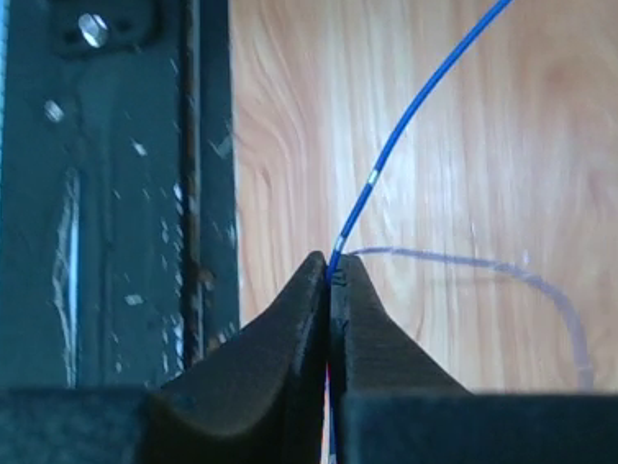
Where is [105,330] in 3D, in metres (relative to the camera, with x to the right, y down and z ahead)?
(-0.105, 0.050, 0.381)

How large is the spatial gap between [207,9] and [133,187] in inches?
4.13

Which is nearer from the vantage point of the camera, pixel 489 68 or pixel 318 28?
pixel 489 68

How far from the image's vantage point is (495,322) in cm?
30.6

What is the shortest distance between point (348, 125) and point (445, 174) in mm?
55

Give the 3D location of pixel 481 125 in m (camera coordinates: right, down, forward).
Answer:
(0.079, -0.049, 0.317)

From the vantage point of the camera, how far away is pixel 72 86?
1.324 ft

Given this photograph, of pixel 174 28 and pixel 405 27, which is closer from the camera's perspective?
pixel 405 27

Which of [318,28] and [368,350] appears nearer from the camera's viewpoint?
[368,350]

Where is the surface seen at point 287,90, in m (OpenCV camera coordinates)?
(-0.010, -0.072, 0.356)

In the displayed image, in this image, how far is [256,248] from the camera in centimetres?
35.4

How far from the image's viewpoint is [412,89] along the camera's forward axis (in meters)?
0.331

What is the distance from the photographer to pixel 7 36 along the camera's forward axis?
16.76 inches

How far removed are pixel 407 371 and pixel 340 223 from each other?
0.830ft

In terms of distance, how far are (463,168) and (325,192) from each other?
0.068 metres

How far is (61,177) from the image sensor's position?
400 mm

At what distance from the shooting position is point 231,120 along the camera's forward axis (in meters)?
0.370

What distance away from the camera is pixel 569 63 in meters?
0.304

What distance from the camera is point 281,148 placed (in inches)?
13.96

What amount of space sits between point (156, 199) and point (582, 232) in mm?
215

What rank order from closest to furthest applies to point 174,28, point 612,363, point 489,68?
point 612,363 → point 489,68 → point 174,28

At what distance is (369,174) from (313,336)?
9.21 inches

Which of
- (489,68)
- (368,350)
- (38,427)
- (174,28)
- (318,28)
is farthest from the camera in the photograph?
(174,28)
